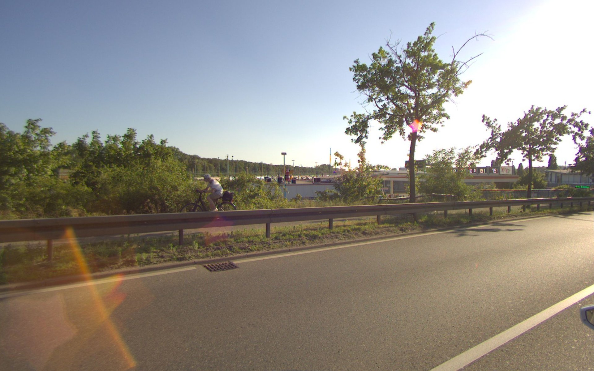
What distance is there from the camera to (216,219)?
607 centimetres

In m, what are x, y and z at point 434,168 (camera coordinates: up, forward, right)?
(1.27, 20.41, 9.07)

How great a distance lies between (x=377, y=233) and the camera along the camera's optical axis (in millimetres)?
8244

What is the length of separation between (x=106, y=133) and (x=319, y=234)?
10.7 metres

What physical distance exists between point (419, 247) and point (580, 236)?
616 cm

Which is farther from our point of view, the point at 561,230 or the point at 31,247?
the point at 561,230

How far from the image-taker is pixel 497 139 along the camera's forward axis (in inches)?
749

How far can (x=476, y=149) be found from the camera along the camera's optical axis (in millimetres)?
19257

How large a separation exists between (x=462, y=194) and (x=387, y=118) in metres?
11.9

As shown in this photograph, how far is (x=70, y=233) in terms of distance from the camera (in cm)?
469

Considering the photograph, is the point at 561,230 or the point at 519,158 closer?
the point at 561,230

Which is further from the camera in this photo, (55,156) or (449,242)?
(55,156)

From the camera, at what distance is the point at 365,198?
50.7 feet

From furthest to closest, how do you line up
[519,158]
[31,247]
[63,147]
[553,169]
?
[553,169], [519,158], [63,147], [31,247]

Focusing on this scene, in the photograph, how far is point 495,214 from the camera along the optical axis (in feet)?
43.6

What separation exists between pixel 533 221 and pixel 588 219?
11.5ft

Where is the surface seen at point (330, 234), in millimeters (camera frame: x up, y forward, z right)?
(-1117, 7588, 772)

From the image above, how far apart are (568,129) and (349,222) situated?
1775 centimetres

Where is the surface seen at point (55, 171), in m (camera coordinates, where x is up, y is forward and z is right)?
(0.47, 9.29, -7.44)

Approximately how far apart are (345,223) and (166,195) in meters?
5.65

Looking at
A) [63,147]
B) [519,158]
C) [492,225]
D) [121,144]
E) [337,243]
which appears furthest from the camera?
[519,158]

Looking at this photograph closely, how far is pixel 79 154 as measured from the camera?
11.6m

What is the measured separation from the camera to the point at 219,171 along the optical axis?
40.9 ft
